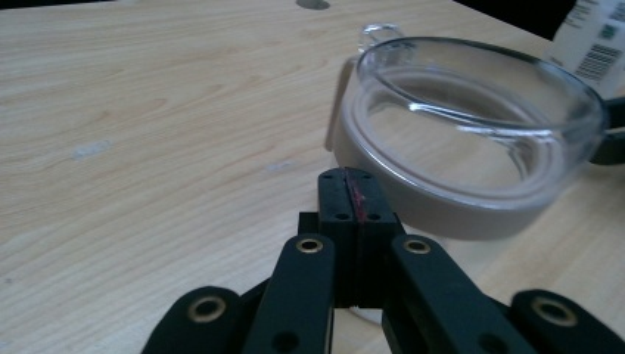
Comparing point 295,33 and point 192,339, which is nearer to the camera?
point 192,339

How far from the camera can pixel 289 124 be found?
0.256 m

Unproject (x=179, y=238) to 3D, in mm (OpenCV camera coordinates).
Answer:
(-73, 33, 175)

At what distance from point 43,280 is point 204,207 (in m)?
0.081

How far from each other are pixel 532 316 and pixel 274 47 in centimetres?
34.4

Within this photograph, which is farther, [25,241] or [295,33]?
[295,33]

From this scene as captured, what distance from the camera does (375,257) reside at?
8.1cm

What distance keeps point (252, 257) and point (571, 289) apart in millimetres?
178

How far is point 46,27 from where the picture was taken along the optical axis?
0.325 metres

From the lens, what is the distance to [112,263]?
16.1cm

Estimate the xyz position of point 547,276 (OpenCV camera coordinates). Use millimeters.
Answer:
(134, 57, 182)

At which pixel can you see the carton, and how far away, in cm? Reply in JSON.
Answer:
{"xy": [594, 36], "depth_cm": 31.9}

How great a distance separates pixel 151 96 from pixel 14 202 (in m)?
0.121

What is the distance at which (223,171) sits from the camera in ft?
0.699

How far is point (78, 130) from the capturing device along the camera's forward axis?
22.6 centimetres

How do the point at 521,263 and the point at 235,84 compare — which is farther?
the point at 235,84

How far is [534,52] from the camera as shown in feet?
1.364

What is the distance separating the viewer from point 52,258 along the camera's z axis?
0.524 ft

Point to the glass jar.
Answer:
(473,133)
